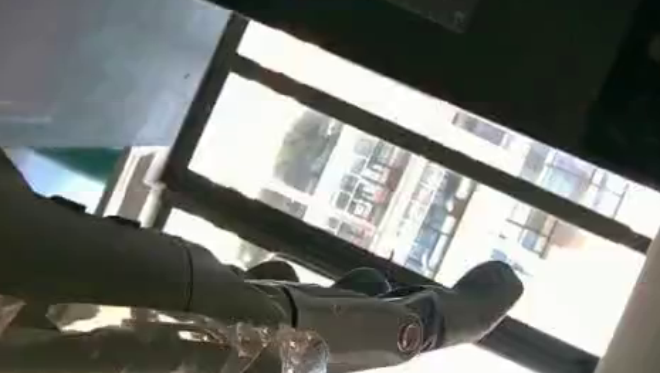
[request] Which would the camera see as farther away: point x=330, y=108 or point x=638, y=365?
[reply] point x=330, y=108
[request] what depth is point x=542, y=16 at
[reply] ~42 cm
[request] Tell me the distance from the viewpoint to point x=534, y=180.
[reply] ~211 cm
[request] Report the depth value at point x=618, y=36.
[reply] ~41 cm
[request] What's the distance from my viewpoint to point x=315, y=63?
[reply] ~226 cm
